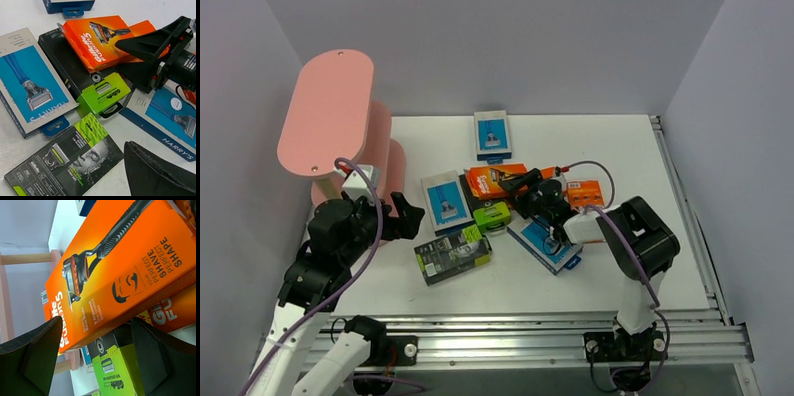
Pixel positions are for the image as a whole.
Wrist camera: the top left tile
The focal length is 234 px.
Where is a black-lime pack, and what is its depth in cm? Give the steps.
Location: (64, 174)
Edge pixels: (47, 144), (84, 193)
Apparent size = √((84 - 47)² + (193 - 144)²) = 61 px
Real size ≈ 9.5 cm
Depth = focal length · real size / apparent size = 234 · 9.5 / 61 = 36.4 cm
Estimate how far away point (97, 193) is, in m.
0.424
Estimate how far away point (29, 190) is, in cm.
34.0
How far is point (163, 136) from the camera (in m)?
0.474
